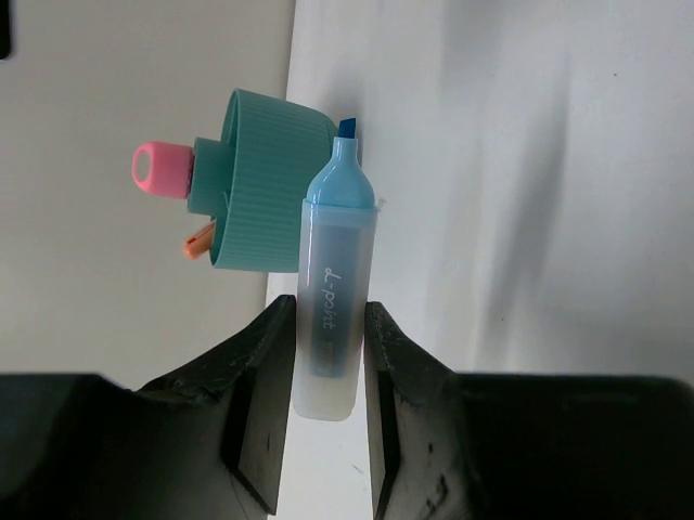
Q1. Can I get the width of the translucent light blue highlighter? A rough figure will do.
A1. About 2 cm.

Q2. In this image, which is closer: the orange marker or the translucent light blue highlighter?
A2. The translucent light blue highlighter.

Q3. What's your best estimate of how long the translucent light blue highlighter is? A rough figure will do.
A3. About 11 cm.

